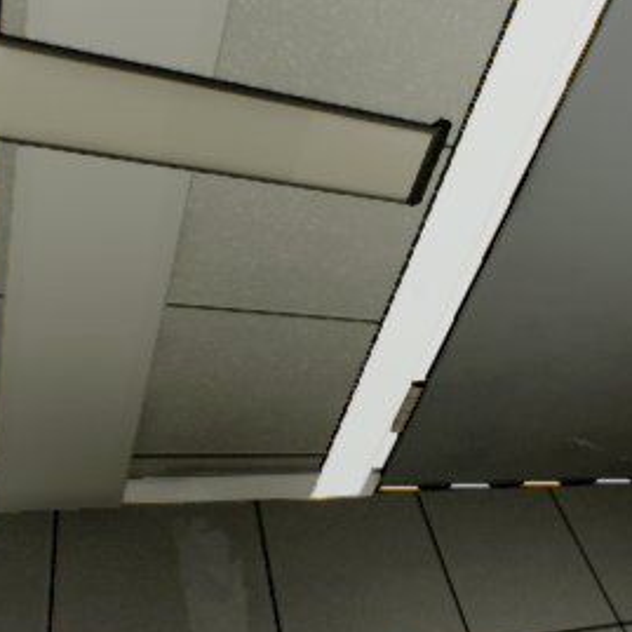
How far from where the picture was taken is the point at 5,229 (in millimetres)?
1482

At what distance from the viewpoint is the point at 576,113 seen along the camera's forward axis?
1530 mm

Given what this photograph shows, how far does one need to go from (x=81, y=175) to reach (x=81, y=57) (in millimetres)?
231

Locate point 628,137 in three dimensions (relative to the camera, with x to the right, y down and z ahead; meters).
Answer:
(0.71, -0.40, 1.60)

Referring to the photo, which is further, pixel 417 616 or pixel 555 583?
pixel 555 583

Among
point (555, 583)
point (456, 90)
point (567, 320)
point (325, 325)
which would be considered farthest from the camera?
point (555, 583)

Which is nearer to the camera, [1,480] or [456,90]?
[456,90]

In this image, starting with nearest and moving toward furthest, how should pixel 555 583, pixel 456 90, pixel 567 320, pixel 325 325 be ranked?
pixel 456 90 → pixel 325 325 → pixel 567 320 → pixel 555 583

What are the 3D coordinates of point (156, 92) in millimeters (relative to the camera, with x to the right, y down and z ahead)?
(-260, -382, 1310)

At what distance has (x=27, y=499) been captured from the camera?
1.95 metres

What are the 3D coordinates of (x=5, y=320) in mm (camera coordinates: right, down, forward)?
(-595, 3, 1590)

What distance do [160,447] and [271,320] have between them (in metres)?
0.47

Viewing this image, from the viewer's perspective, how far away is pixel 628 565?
7.55ft

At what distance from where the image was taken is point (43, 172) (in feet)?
4.58

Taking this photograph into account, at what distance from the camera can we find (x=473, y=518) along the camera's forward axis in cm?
230

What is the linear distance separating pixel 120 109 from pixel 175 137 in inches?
4.0

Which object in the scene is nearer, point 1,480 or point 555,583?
point 1,480

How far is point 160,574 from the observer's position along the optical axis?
6.31 feet

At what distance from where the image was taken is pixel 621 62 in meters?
1.47

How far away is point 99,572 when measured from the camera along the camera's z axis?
189cm

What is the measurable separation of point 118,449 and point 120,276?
52cm

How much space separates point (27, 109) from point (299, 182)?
0.48m

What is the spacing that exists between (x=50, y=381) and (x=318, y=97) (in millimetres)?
843
